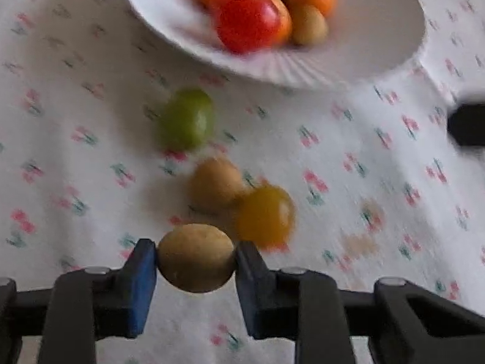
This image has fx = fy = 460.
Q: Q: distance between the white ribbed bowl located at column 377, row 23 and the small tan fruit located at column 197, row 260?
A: Roughly 9.5 inches in a straight line.
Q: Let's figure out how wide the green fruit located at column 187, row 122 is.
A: Probably around 1.2 inches.
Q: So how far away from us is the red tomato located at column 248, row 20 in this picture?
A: Looks like 9.6 inches.
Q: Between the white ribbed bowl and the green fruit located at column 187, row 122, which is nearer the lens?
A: The green fruit, it seems.
